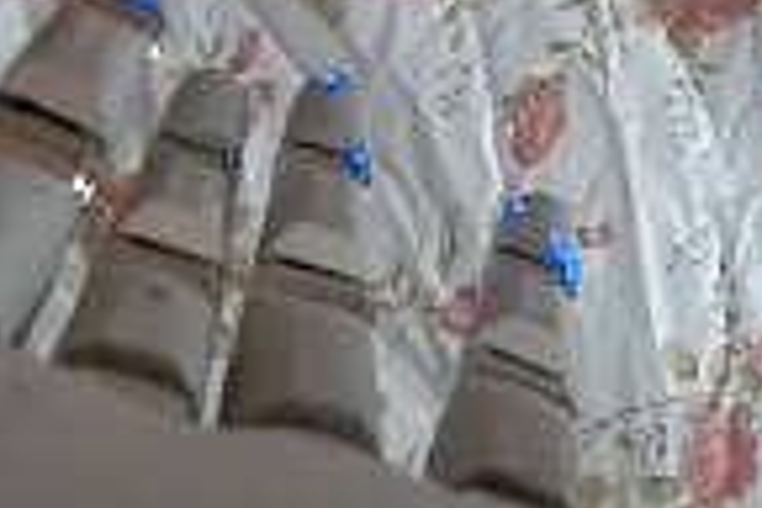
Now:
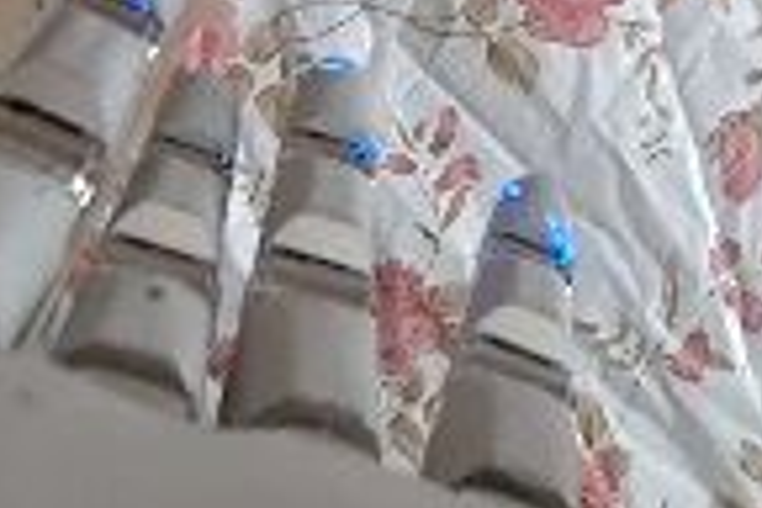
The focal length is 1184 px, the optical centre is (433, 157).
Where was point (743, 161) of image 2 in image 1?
[535, 127]
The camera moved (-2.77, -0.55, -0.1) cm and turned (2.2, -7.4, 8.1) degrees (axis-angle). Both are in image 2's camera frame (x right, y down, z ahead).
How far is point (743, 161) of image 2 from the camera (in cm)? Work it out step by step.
Match in image 1: (535, 127)
Lens distortion: small
Without the rotation = (535, 127) rotated by (-2.2, 7.4, -8.1) degrees = (689, 147)
Disparity in x = 689 - 743 = -54 px
Pixels from centre = 689 - 433 = 256 px
Depth = (focal length * move right - pixels from centre * move ahead) / disparity = (1184 * (-2.77) - 256 * (-0.1)) / (-54) = (-3279.68 - (-25.6)) / (-54) = -3254.08 / (-54) = 60.3 cm
